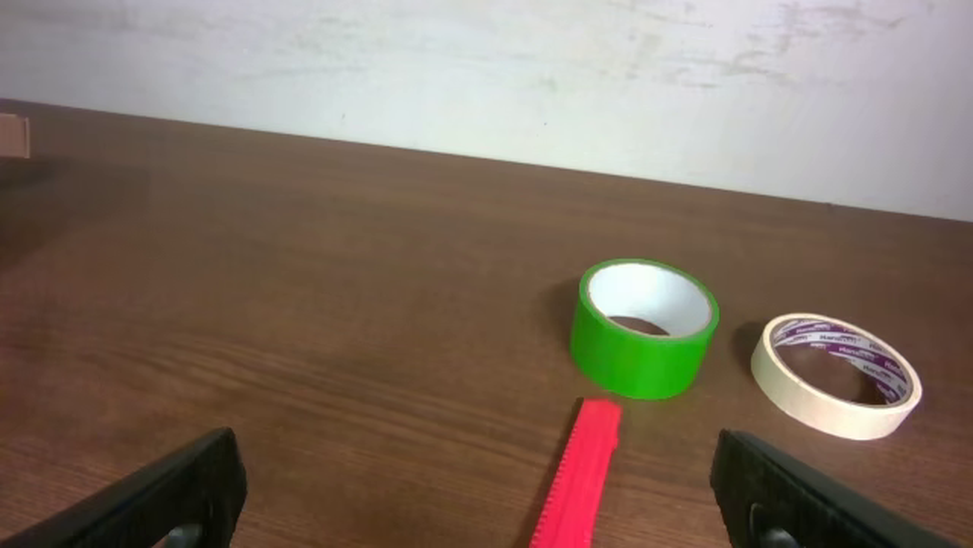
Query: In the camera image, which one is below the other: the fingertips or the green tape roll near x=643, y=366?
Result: The fingertips.
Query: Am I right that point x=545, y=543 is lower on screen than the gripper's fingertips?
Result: Yes.
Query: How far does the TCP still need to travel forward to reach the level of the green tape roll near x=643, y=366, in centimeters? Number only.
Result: 18.0
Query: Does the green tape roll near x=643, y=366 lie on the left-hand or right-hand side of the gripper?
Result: right
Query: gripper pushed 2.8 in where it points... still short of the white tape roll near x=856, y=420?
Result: Yes.
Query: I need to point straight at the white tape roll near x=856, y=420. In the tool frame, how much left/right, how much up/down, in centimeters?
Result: 22.0 to the right, then 12.8 down
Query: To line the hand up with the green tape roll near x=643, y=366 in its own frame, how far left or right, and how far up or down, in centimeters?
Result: 9.8 to the right, then 10.6 down
